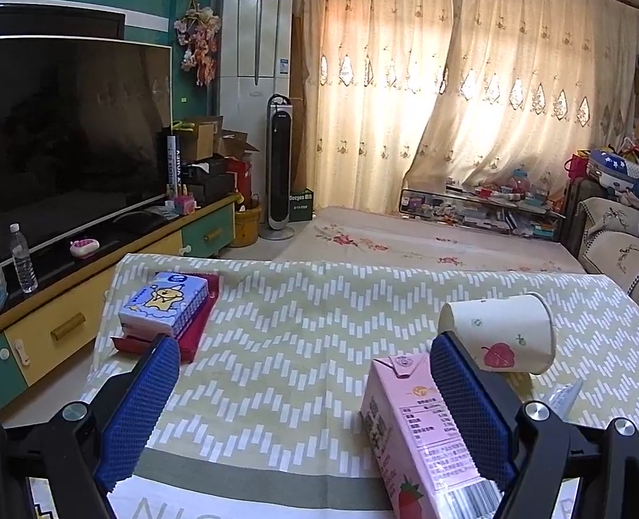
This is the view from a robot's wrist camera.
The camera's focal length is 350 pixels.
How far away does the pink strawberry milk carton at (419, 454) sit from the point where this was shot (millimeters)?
141 mm
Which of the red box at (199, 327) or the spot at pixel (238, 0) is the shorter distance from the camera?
The red box at (199, 327)
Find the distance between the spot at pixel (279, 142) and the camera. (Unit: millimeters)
2224 mm
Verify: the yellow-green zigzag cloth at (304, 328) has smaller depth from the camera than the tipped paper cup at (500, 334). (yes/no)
No
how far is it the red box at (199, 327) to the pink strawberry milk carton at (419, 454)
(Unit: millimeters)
211 mm
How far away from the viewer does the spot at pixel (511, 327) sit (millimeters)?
231 mm
